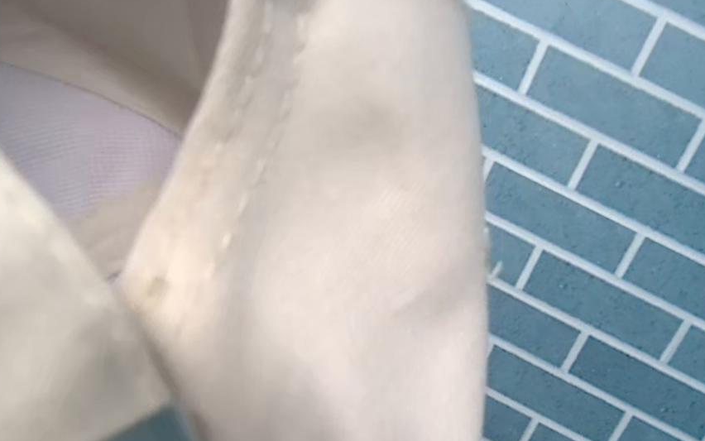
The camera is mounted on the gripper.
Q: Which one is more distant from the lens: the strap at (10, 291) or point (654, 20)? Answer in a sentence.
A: My answer is point (654, 20).
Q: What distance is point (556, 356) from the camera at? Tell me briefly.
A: Around 17.7in.
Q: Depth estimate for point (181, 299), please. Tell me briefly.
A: Estimated at 2.7in.
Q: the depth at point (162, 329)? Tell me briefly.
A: Close to 2.6in.
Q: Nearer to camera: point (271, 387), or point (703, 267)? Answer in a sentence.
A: Point (271, 387) sits closer.
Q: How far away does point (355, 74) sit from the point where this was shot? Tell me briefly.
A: Close to 3.3in.
